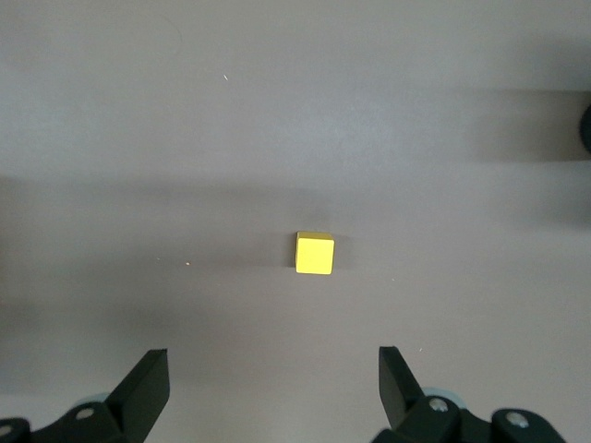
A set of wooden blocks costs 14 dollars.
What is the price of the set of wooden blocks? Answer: 14 dollars
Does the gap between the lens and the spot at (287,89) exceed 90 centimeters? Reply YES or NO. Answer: NO.
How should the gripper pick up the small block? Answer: Center the block between the two jaws and close them gently on opposite sides.
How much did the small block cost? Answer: I can't tell its cost from a photo.
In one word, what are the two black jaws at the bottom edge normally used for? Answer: Gripping
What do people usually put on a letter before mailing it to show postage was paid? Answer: A stamp
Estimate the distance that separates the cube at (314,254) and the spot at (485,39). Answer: Approximately 37.7 centimeters.
